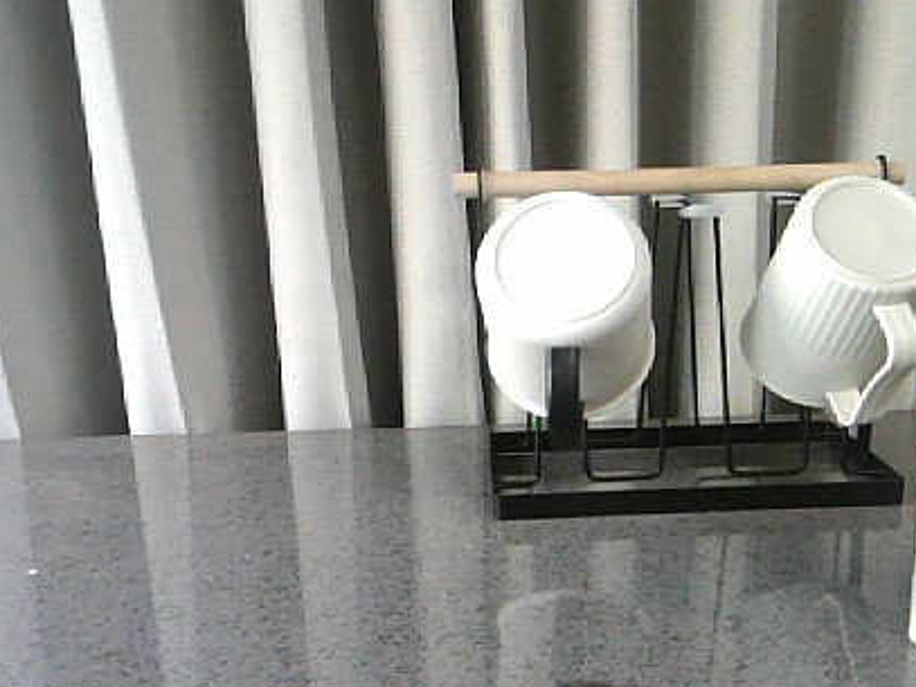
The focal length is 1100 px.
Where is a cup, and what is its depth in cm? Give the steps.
Location: (831, 334)
Opposite edges: (802, 403), (900, 190)
Size in the image = √((900 − 802)² + (403 − 190)²) = 234 px
True size ≈ 11.7 cm
Distance = focal length × true size / size in the image = 1100 × 11.7 / 234 = 55.0 cm
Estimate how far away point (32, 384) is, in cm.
74.9
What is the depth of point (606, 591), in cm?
49.5
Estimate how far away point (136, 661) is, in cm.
44.0
